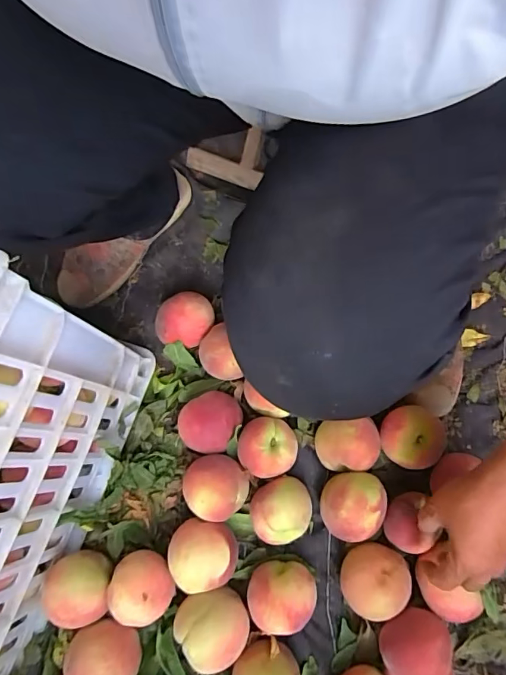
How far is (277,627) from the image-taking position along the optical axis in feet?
1.531

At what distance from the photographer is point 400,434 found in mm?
503

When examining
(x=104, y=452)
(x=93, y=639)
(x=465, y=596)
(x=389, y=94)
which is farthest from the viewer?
(x=104, y=452)

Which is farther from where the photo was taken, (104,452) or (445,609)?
(104,452)

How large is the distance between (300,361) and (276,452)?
0.336m

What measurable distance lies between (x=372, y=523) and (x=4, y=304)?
1.338 feet

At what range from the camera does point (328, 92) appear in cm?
18.8

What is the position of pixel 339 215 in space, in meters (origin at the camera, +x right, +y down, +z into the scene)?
(0.041, -0.057, 0.204)

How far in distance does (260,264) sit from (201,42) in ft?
0.310

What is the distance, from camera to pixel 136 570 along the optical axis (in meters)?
0.500

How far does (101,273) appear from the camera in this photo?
2.140 feet

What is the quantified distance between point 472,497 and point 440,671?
0.650 ft

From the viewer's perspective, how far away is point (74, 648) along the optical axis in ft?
1.622

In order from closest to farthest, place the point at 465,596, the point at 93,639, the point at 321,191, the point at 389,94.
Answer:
1. the point at 389,94
2. the point at 321,191
3. the point at 465,596
4. the point at 93,639

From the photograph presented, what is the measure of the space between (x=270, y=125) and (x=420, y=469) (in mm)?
405

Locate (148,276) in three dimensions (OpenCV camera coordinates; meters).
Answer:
(-0.151, -0.090, 0.673)

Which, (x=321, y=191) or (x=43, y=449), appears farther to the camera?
(x=43, y=449)

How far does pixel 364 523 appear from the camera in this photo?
476 millimetres

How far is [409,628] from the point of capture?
0.456 meters

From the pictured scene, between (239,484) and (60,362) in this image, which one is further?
(239,484)

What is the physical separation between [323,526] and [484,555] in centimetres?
20.8

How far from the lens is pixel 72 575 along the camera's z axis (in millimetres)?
509

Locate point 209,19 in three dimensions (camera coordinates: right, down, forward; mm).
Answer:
(-16, -124, 172)
